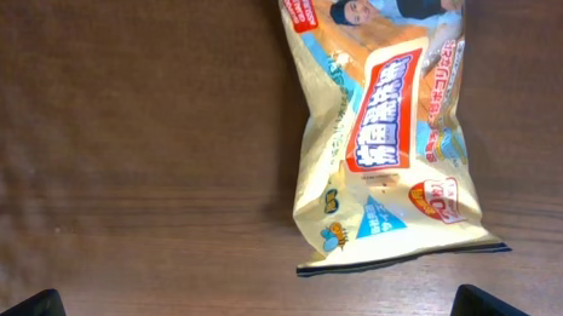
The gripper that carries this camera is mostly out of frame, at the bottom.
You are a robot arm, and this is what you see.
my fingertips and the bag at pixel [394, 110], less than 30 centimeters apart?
Yes.
